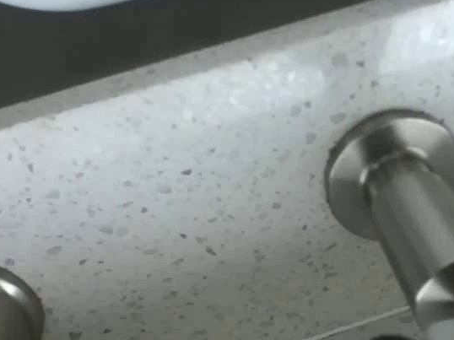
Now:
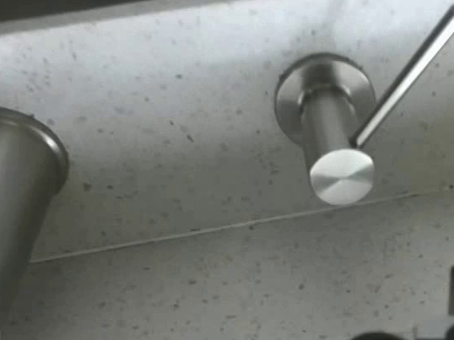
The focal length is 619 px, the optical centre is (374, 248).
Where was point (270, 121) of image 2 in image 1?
[321, 212]
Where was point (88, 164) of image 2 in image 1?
[71, 308]
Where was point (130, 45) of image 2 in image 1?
[110, 140]
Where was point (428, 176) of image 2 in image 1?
out of view
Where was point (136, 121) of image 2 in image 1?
[132, 241]
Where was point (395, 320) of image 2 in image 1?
out of view
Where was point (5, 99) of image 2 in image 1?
out of view
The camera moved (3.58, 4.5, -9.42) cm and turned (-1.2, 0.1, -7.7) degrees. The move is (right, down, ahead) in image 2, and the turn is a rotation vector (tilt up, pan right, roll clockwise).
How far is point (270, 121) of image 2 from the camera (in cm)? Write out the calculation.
Match in image 1: (321, 212)
Lens distortion: small
Corrected for the turn = (321, 212) rotated by (1.2, -0.1, 7.7) degrees = (326, 192)
Parallax in y = 192 − 121 = 71 px
Pixels from centre = 192 − 248 = -56 px
Depth = (focal length × move down − pixels from centre × move ahead) ÷ parallax = (619 × 4.5 − (-56) × (-9.42)) ÷ 71 = (2785.5 − 527.52) ÷ 71 = 2257.98 ÷ 71 = 31.8 cm
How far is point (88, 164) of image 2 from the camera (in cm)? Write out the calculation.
Match in image 1: (71, 308)
Lens distortion: small
Corrected for the turn = (71, 308) rotated by (1.2, -0.1, 7.7) degrees = (66, 254)
Parallax in y = 254 − 164 = 90 px
Pixels from centre = 254 − 248 = 6 px
Depth = (focal length × move down − pixels from centre × move ahead) ÷ parallax = (619 × 4.5 − 6 × (-9.42)) ÷ 90 = (2785.5 − (-56.52)) ÷ 90 = 2842.02 ÷ 90 = 31.6 cm
